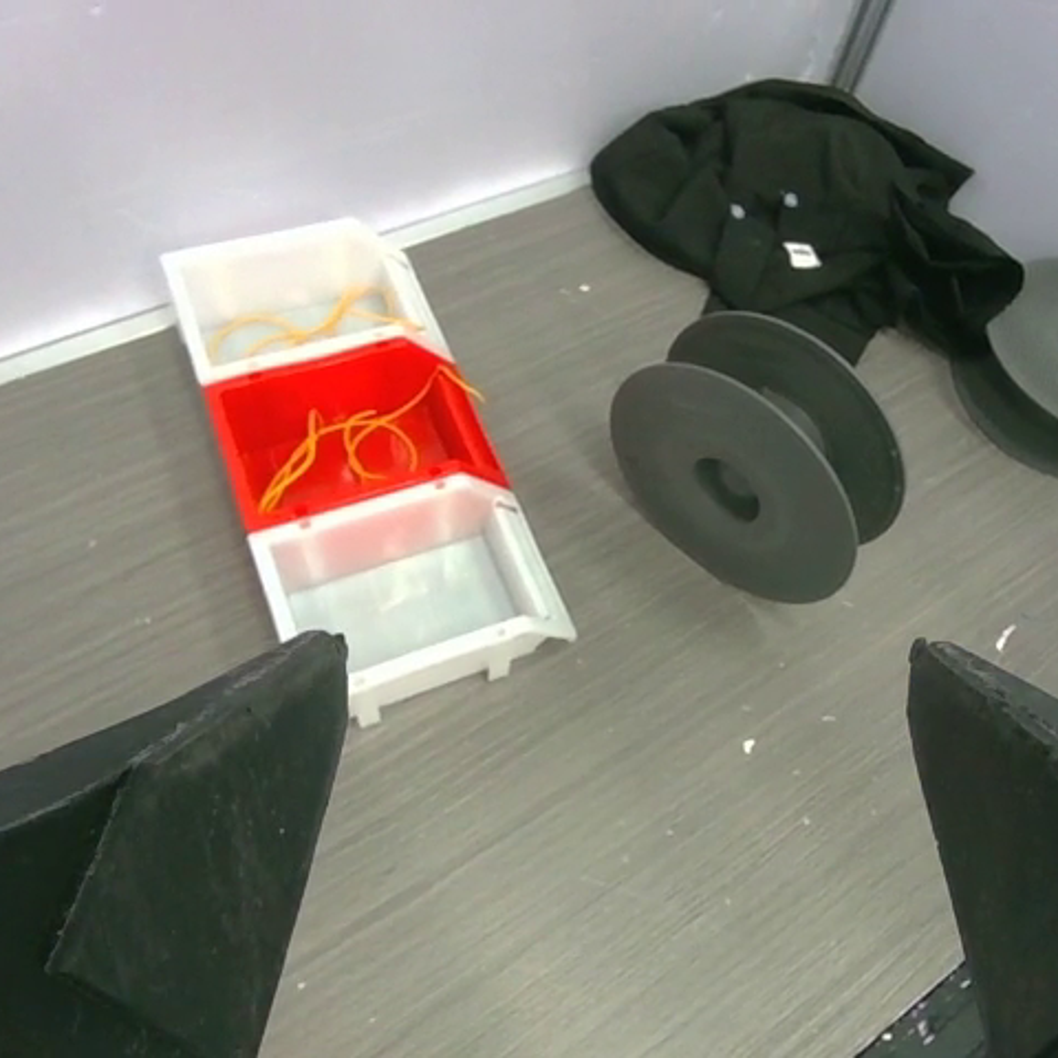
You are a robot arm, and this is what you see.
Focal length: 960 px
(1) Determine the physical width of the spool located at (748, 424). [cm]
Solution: Approximately 16.8 centimetres
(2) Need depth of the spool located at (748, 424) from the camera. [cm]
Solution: Approximately 57.9 centimetres
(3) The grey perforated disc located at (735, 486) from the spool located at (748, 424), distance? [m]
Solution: Approximately 0.078 metres
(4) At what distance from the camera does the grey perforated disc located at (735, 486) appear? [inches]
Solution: Approximately 25.5 inches
